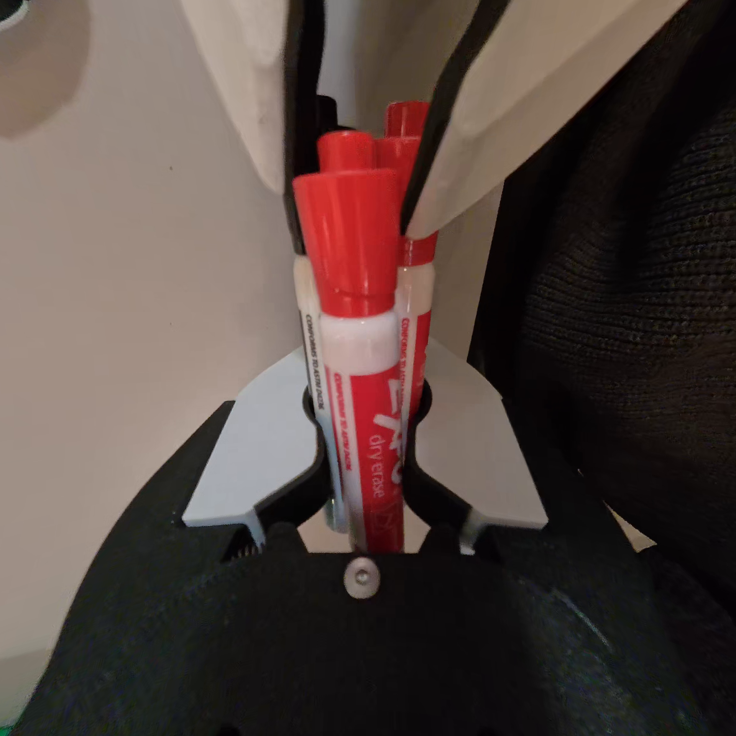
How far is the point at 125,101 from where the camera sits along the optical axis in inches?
4.44

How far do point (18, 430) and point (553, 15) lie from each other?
235mm

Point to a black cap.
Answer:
[326,109]

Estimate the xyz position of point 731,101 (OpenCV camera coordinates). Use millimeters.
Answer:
(153, -113, 130)

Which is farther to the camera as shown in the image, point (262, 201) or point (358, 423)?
point (262, 201)

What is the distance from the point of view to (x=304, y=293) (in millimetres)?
69

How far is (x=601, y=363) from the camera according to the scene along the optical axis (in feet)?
0.556

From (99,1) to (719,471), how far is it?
33.2cm

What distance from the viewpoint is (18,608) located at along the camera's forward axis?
194 mm

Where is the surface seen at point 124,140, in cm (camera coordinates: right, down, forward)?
(-9.2, -8.6, 11.7)

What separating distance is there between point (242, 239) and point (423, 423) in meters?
0.114

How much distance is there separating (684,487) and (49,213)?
1.108 feet

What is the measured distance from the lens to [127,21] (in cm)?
10.5

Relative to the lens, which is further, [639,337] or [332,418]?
[639,337]

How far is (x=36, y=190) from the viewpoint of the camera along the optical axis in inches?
4.65

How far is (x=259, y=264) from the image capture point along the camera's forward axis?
0.142m

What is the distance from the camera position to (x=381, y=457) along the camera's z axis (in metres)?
0.075

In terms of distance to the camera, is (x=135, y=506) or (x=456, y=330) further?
(x=456, y=330)
